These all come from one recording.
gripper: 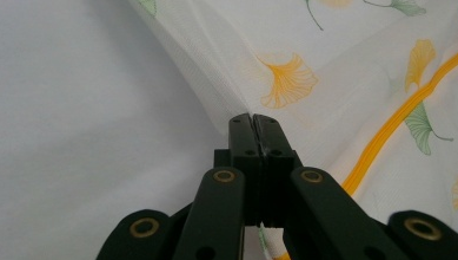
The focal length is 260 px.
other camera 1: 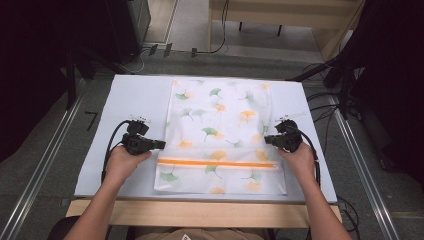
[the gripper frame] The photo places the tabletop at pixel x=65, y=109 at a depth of 12 centimetres.
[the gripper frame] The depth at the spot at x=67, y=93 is 13 centimetres.
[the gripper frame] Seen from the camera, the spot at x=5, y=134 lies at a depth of 11 centimetres.
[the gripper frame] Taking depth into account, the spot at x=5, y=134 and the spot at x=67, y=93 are 3 centimetres apart.
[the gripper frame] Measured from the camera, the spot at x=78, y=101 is 13 centimetres away.
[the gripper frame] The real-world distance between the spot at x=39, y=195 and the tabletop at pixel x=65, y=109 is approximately 4 centimetres.
